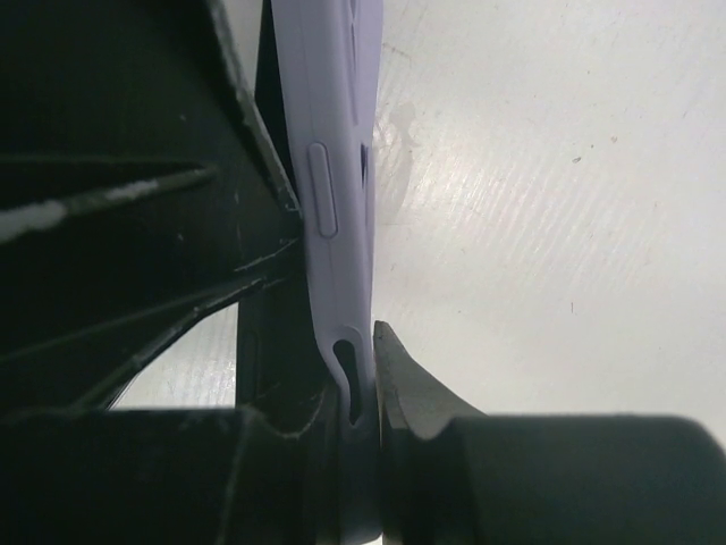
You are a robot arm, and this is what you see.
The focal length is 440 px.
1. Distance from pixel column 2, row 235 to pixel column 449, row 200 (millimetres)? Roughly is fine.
151 mm
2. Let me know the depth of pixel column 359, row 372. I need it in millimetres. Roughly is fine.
99 mm
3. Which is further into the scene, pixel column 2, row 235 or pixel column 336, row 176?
pixel column 336, row 176
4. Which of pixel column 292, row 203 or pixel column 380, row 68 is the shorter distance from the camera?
pixel column 292, row 203
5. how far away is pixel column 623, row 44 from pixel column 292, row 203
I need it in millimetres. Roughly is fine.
150 mm
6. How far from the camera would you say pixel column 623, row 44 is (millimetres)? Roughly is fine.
160 mm
